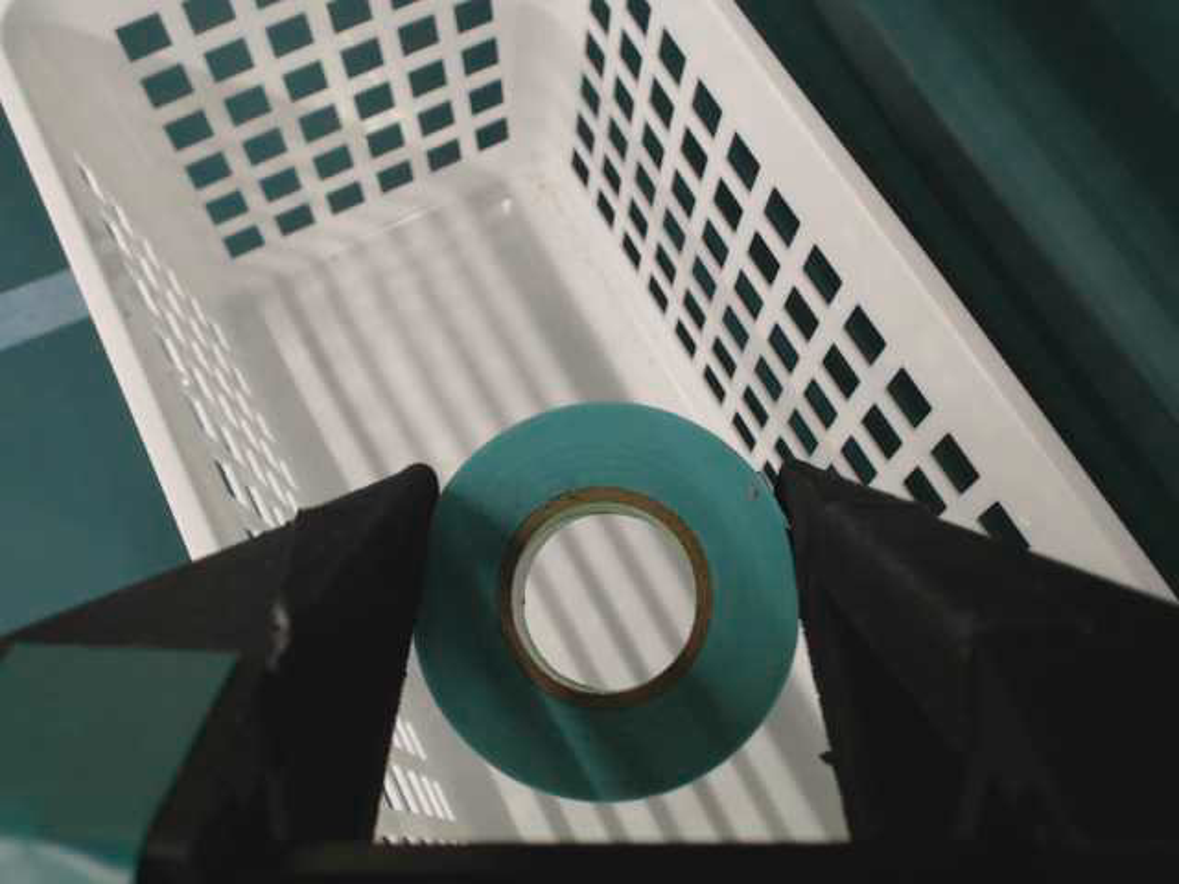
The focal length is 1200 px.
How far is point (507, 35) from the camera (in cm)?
32.1
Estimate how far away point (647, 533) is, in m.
0.325
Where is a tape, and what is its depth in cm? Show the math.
Location: (575, 741)
Opposite edges: (581, 799), (641, 405)
Span in pixels = √((641 - 581)² + (799 - 405)²) = 399 px
Actual span ≈ 4.9 cm
Distance = focal length · actual span / span in pixels = 1200 · 4.9 / 399 = 14.7 cm
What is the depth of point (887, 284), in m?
0.224
